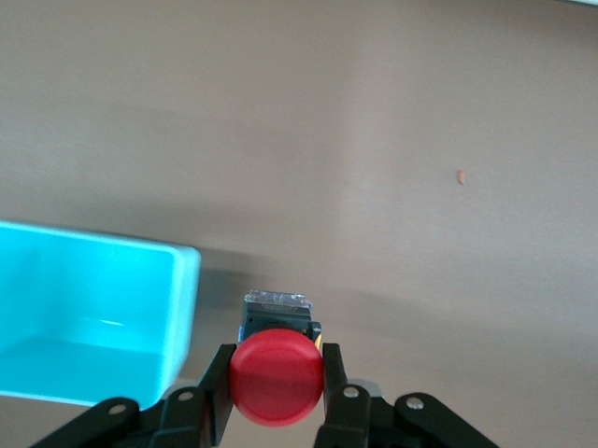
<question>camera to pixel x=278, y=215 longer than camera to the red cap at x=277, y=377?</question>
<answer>yes</answer>
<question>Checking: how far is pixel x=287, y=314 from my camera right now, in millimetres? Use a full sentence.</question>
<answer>Pixel x=287, y=314 is at a depth of 174 mm.</answer>
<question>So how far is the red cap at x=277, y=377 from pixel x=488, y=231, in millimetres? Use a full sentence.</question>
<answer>The red cap at x=277, y=377 and pixel x=488, y=231 are 239 mm apart.</answer>
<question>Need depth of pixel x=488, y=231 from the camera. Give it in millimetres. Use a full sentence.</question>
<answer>From the lens, pixel x=488, y=231 is about 302 mm away.</answer>
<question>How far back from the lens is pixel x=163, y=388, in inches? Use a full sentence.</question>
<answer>Along the camera's viewing axis, pixel x=163, y=388 is 8.9 in out.</answer>
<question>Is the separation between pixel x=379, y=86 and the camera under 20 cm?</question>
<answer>no</answer>
